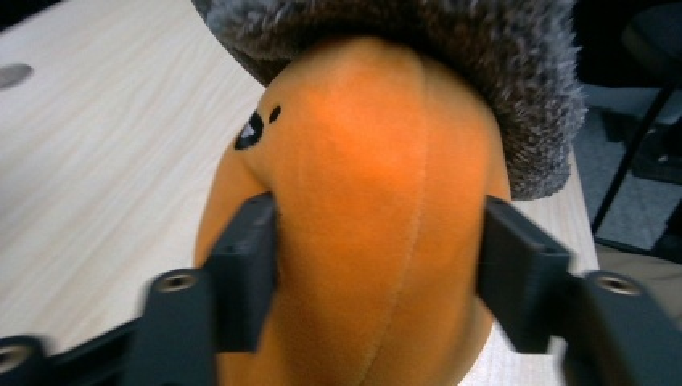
How far does the camera sit from point (306, 57) in millimeters? Return JSON. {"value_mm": 88}
How far does the camera sit from point (443, 94) in millimeters? Return JSON. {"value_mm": 81}
How far does the camera sit from point (380, 124) in millimeters? Return JSON. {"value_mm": 74}
How far does the camera sit from point (534, 131) in millimeters? Return JSON. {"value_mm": 100}
